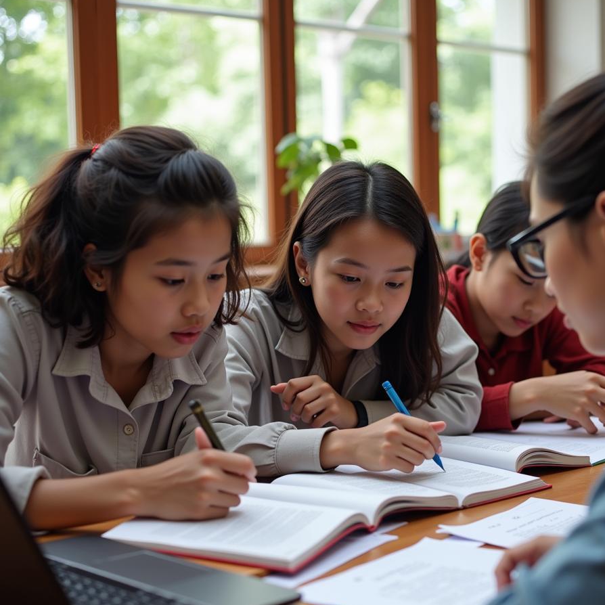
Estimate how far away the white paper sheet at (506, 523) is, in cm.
118.5
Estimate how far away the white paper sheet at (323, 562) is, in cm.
105.8
